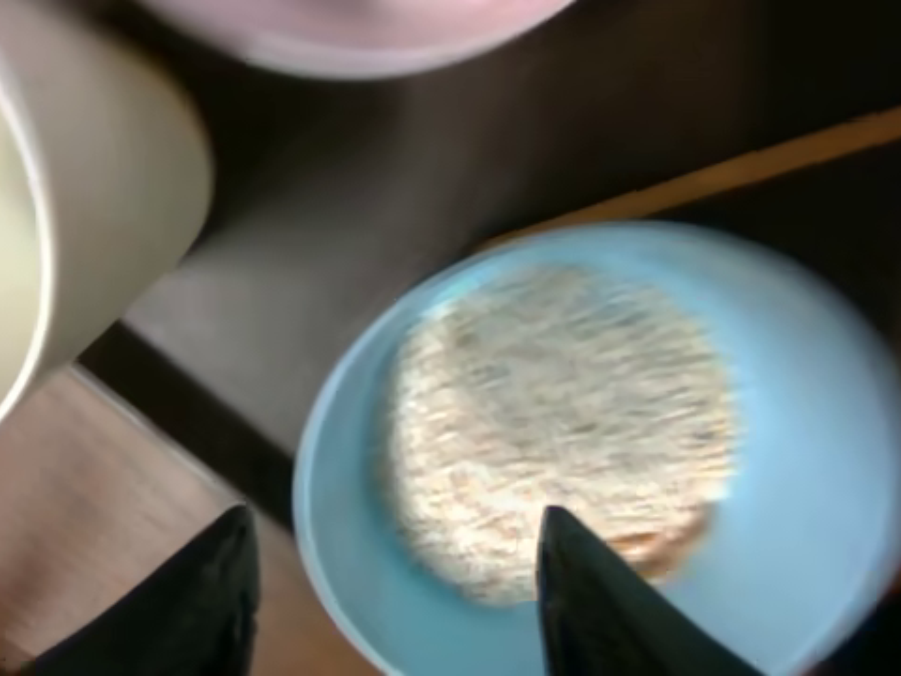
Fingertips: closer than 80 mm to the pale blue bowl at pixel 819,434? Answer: No
